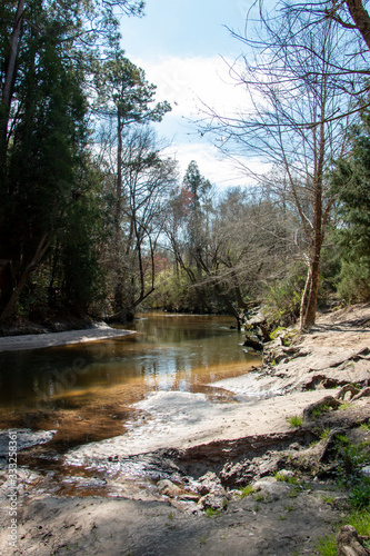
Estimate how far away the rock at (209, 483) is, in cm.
345.2
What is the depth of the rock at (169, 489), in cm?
337.3
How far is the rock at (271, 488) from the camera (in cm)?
291.0
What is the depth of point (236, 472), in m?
3.590
